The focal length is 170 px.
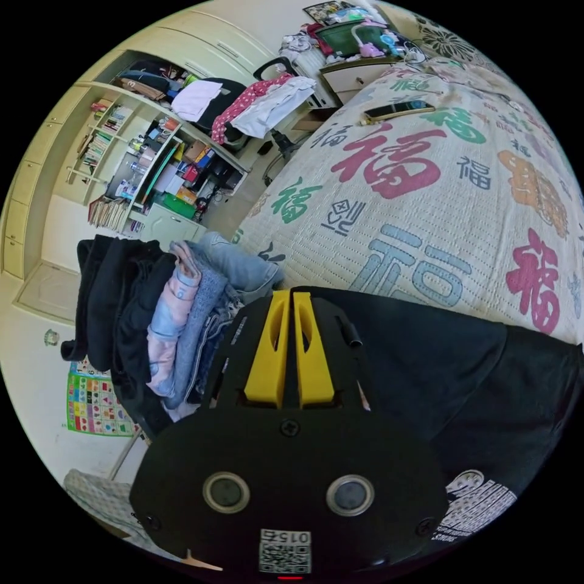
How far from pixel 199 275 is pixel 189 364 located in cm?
14.6

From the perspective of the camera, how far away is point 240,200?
58.06 inches

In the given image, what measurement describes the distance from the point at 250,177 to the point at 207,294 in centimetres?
182.6

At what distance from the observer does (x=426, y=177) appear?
18.6 cm

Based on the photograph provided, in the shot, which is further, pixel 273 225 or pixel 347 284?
pixel 273 225

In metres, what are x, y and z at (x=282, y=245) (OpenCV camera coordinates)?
(-0.022, -0.103, 0.327)

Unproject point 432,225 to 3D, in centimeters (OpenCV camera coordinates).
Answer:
(19.3, -9.9, 17.7)

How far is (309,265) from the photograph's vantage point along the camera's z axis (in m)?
0.280

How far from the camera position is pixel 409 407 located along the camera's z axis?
14.6cm

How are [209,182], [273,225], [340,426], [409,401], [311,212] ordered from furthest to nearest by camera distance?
1. [209,182]
2. [273,225]
3. [311,212]
4. [409,401]
5. [340,426]

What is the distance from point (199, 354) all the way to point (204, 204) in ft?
8.173

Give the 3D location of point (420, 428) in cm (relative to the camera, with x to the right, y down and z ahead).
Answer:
(14.9, 15.4, 13.0)

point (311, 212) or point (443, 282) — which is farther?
point (311, 212)

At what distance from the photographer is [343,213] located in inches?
10.41

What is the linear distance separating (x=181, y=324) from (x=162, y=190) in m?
2.172

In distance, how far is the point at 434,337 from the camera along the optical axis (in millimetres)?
151

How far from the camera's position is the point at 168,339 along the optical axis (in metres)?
0.201

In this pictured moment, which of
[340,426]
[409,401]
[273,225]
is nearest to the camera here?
[340,426]

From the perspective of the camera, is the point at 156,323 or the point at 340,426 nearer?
the point at 340,426

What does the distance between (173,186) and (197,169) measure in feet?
1.134

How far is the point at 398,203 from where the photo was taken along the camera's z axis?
0.211 metres

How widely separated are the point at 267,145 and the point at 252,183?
547 millimetres

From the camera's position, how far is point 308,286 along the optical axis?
0.864 ft
